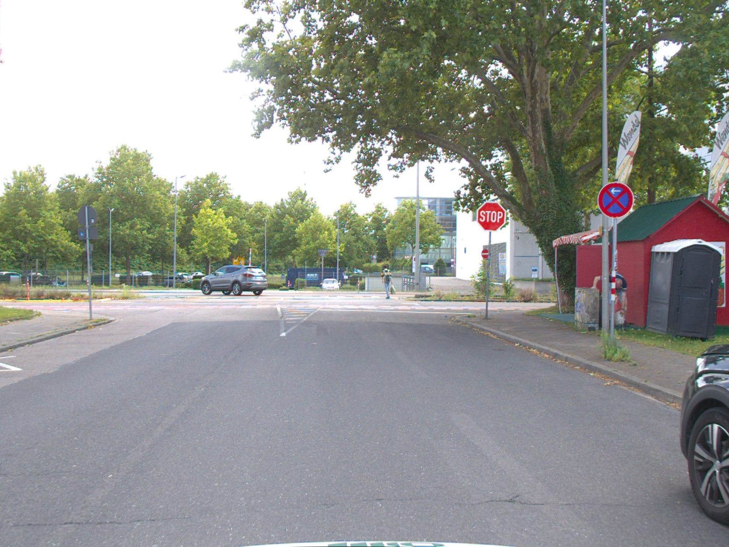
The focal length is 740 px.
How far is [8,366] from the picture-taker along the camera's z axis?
11807 mm

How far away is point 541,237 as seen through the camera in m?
24.7

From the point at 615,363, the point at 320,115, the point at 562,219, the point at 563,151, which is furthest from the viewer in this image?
the point at 563,151

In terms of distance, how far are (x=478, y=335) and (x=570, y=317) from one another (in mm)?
4312

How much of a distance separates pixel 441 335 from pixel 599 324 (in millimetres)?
3762

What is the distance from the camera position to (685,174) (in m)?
23.9

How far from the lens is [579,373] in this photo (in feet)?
38.3

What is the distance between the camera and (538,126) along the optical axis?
22.7 meters

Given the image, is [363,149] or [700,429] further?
[363,149]

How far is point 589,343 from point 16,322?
48.4ft

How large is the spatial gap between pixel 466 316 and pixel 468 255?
54.0 m

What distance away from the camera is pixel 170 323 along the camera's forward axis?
2044 centimetres

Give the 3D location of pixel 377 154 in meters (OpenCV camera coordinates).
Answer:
(0.50, -4.39, 28.58)

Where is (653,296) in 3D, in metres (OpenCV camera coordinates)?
(6.92, 0.52, 17.83)

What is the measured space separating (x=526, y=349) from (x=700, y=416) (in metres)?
10.4

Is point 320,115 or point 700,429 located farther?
point 320,115

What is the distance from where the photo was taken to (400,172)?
2991cm

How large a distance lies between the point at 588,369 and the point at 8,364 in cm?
962

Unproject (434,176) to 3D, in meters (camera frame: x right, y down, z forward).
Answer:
(2.68, -3.54, 28.26)

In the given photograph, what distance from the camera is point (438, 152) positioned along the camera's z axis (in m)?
28.7

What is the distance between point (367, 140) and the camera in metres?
29.3

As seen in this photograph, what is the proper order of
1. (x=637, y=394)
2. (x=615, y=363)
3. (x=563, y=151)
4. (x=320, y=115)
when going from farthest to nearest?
(x=563, y=151), (x=320, y=115), (x=615, y=363), (x=637, y=394)

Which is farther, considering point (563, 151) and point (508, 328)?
point (563, 151)
